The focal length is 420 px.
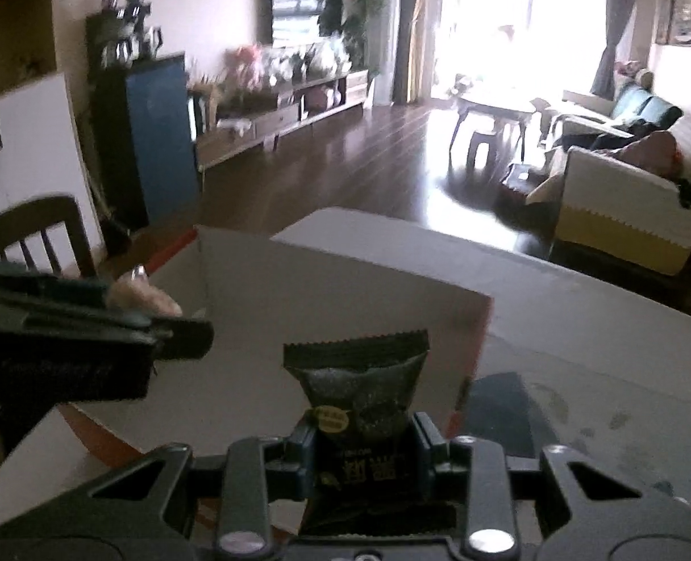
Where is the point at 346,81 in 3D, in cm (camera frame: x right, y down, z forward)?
(-1.2, -182.3, 356.5)

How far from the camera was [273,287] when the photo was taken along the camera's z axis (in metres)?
0.38

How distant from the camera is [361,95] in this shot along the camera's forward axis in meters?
3.86

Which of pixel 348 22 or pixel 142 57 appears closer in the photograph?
pixel 142 57

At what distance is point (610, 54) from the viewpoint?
3.15m

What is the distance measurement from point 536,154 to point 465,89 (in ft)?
2.55

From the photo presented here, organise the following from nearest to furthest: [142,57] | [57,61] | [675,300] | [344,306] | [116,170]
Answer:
[344,306]
[57,61]
[675,300]
[142,57]
[116,170]

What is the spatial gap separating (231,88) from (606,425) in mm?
3012

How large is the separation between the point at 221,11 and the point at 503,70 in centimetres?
286.0

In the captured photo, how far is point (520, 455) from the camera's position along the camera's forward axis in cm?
29.9

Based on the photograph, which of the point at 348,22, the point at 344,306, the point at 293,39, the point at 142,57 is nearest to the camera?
the point at 344,306

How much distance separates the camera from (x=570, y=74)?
351.4 centimetres

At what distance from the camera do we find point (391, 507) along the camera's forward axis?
4.24 inches

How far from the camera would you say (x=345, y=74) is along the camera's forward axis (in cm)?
351.6

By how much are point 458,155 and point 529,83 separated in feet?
5.33

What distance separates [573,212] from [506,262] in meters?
1.36

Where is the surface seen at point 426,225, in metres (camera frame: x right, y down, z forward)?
(0.423, -0.296, 2.194)

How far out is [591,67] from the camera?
3.38m

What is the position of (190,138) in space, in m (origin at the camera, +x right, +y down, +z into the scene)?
(-0.861, -0.804, 2.157)

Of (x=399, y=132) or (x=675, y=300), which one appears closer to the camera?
(x=675, y=300)

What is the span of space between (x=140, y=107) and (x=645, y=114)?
312.3 cm

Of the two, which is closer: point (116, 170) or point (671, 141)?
point (671, 141)

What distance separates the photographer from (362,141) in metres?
3.29
